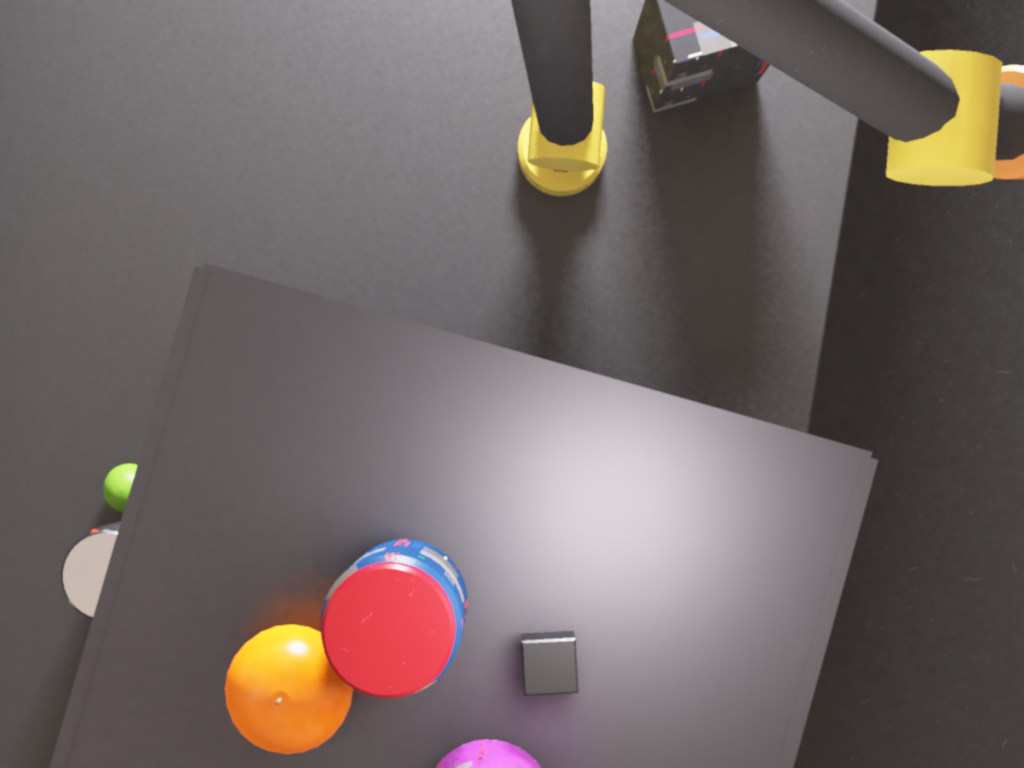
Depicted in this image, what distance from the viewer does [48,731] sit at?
4.173 feet

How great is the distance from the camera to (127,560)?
83.2 cm

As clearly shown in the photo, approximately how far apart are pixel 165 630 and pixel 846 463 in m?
0.406

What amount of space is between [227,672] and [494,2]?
2.303ft

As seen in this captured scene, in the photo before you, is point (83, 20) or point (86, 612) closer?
point (86, 612)

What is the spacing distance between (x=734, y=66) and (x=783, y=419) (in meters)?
0.314

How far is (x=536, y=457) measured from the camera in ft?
2.733

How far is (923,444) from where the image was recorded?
1.915 meters

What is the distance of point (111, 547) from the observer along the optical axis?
3.706ft

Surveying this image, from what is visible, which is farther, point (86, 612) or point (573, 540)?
point (86, 612)

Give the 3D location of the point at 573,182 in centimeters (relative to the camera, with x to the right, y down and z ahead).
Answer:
(5.4, -17.6, 124.9)

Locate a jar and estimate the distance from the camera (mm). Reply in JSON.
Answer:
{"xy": [394, 619], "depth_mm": 709}

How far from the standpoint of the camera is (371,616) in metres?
0.709

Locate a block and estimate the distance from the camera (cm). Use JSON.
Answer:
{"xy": [549, 663], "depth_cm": 79.9}

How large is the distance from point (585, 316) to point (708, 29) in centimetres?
28.6

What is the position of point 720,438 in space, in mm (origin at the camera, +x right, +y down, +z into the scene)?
(121, 32, 833)

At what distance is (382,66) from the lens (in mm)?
1287

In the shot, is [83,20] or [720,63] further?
[83,20]

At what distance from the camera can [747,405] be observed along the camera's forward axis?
1.279m
